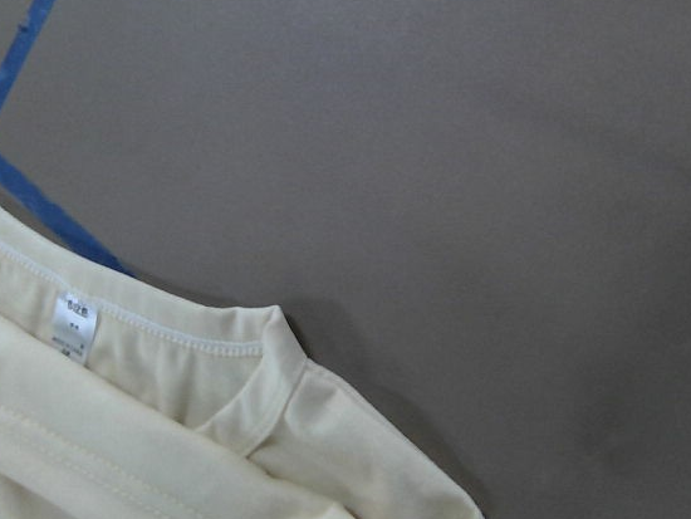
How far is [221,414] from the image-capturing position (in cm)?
19.8

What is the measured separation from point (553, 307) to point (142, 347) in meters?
0.141

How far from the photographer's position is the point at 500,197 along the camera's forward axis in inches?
6.80

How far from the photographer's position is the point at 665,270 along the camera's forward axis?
6.23 inches

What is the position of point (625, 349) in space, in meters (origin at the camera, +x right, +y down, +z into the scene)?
(0.078, 0.025, 0.161)

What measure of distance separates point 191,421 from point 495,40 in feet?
0.526

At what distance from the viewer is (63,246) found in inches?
8.91

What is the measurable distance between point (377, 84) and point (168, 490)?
0.494 ft

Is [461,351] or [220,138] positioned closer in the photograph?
[461,351]

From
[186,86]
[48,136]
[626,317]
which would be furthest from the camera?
[48,136]

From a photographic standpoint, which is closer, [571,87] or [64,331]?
[571,87]

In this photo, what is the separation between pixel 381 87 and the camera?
0.185 metres

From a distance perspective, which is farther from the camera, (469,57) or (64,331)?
(64,331)

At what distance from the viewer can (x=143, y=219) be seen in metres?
0.214

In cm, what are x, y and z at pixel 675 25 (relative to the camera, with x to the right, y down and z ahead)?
(9.0, -6.4, 15.8)

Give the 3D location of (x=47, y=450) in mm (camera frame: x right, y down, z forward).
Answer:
(-108, 69, 209)

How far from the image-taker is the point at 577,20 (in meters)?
0.166

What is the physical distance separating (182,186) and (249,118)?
0.035 metres

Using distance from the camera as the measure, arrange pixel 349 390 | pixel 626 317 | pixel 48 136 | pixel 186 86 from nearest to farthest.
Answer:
1. pixel 626 317
2. pixel 349 390
3. pixel 186 86
4. pixel 48 136

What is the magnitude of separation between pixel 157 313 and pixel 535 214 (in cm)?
13.3

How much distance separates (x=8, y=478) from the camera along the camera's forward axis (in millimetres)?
223

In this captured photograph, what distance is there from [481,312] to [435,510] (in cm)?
6.1

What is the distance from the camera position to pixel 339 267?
0.189 m
